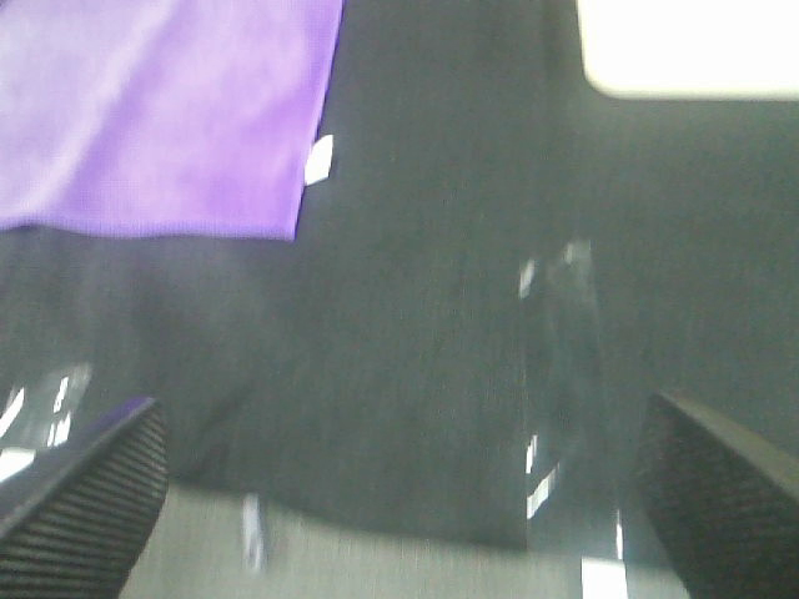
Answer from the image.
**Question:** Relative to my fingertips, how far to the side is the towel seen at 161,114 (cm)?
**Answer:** left 17.1 centimetres

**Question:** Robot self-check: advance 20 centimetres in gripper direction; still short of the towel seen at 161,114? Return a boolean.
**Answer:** true

